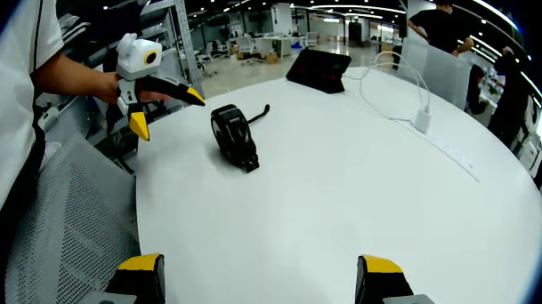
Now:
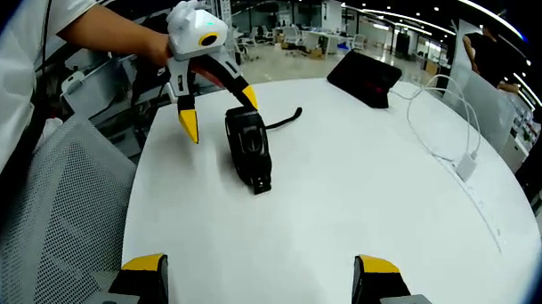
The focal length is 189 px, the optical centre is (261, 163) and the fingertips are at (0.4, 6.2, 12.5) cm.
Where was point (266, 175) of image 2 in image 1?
[253, 155]
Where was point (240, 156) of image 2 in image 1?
[229, 144]
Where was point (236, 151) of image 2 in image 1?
[224, 142]
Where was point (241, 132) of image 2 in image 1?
[228, 124]
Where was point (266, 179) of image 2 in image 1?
[254, 158]
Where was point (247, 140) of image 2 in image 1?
[234, 128]
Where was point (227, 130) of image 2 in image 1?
[214, 127]
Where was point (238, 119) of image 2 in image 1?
[223, 115]
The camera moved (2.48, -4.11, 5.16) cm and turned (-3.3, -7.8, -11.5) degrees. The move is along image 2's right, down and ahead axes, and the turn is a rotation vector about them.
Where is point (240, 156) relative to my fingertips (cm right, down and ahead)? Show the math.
Same point in image 1: (229, 144)
Lens distortion: small
Corrected for the turn = (229, 144) rotated by (3.3, 7.8, 11.5) degrees = (260, 130)
Disparity in y = 130 - 156 = -26 px
Pixels from centre = 130 - 163 = -33 px
Depth = (focal length * move down - pixels from centre * move ahead) / disparity = (189 * (-4.11) - (-33) * 5.16) / (-26) = (-776.79 - (-170.28)) / (-26) = -606.51 / (-26) = 23.3 cm
Right of the camera = (x - centre x) * depth / focal length = (240 - 261) * 23.3 / 189 = -2.6 cm
Down from the camera = (y - centre y) * depth / focal length = (156 - 163) * 23.3 / 189 = -0.9 cm
From the fingertips = (right, down, depth) - fingertips = (-2.6, -0.9, 23.3) - (0.4, 6.2, 12.5) = (-3.0, -7.1, 10.8) cm
Would closing now pinch that exact spot? no
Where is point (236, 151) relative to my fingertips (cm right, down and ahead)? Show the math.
Same point in image 1: (224, 142)
Lens distortion: small
Corrected for the turn = (224, 142) rotated by (3.3, 7.8, 11.5) degrees = (256, 127)
Disparity in y = 127 - 151 = -24 px
Pixels from centre = 127 - 163 = -36 px
Depth = (focal length * move down - pixels from centre * move ahead) / disparity = (189 * (-4.11) - (-36) * 5.16) / (-24) = (-776.79 - (-185.76)) / (-24) = -591.03 / (-24) = 24.6 cm
Right of the camera = (x - centre x) * depth / focal length = (236 - 261) * 24.6 / 189 = -3.3 cm
Down from the camera = (y - centre y) * depth / focal length = (151 - 163) * 24.6 / 189 = -1.6 cm
From the fingertips = (right, down, depth) - fingertips = (-3.3, -1.6, 24.6) - (0.4, 6.2, 12.5) = (-3.7, -7.8, 12.1) cm
Would closing now pinch that exact spot? no
